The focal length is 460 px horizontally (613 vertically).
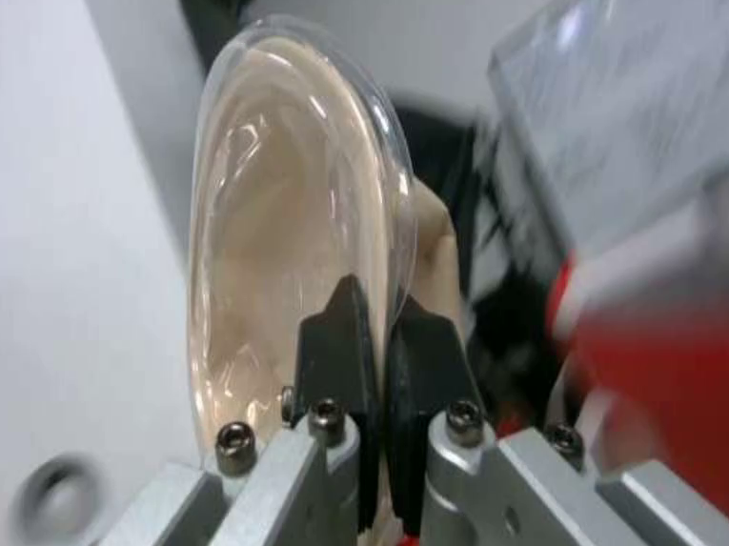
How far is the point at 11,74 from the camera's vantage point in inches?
28.35

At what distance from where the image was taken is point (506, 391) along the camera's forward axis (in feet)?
8.484

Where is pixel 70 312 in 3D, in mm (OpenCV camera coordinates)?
(-463, 46, 689)

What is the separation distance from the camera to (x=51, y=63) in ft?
2.392

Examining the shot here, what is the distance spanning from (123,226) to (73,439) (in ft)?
0.865

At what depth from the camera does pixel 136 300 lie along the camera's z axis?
2.346ft

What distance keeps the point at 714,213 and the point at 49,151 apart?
2.790 feet

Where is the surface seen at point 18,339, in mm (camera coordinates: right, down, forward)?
(-538, 78, 673)

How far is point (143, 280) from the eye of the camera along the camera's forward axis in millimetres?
732

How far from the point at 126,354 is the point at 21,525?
233 millimetres

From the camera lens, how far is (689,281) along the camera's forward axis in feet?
1.334

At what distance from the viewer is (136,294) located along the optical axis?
71.7 centimetres

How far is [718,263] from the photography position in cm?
39.3

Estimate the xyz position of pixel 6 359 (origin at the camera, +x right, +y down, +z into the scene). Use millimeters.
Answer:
(-555, 101, 668)

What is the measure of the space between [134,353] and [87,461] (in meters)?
0.145

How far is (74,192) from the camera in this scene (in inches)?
27.72

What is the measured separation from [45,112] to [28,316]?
0.818 feet

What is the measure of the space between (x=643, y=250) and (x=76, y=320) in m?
0.746
